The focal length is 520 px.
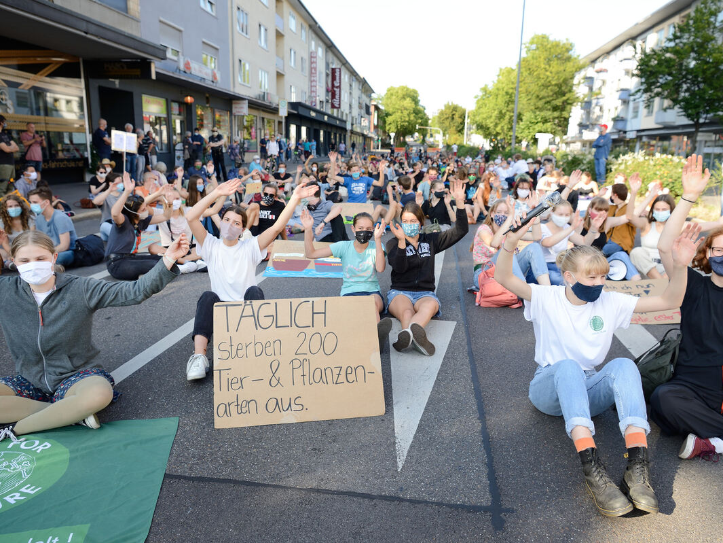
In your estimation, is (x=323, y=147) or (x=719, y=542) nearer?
(x=719, y=542)

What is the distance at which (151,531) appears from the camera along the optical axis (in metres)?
2.67

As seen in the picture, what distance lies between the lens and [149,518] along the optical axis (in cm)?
274

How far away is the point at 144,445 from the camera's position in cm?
340

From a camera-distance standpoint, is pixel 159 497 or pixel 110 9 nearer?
pixel 159 497

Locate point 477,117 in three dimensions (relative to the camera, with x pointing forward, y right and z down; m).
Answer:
(69.55, 15.80, -20.92)

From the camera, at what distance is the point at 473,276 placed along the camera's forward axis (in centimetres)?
827

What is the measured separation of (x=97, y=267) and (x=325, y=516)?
702 centimetres

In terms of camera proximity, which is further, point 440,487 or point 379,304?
point 379,304

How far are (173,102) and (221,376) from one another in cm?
2544

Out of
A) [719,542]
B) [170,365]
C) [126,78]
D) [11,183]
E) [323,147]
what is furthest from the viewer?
[323,147]

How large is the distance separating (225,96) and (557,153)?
64.9ft

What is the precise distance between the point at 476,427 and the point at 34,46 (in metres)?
18.3

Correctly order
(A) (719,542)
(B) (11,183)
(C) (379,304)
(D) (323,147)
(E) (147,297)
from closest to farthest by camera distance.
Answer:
(A) (719,542) < (E) (147,297) < (C) (379,304) < (B) (11,183) < (D) (323,147)

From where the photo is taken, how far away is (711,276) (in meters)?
3.47

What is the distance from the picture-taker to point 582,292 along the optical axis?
11.0ft

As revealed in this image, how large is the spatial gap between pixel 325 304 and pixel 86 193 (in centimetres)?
1463

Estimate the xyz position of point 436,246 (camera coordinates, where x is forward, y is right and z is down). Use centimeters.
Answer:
(586, 86, -29)

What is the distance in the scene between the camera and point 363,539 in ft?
8.54

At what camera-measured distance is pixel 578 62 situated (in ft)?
163

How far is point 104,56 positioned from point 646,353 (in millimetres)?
18680

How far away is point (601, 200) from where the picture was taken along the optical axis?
7.09m

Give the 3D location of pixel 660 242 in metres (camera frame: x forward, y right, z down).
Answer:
(3.42, 2.02, -0.19)
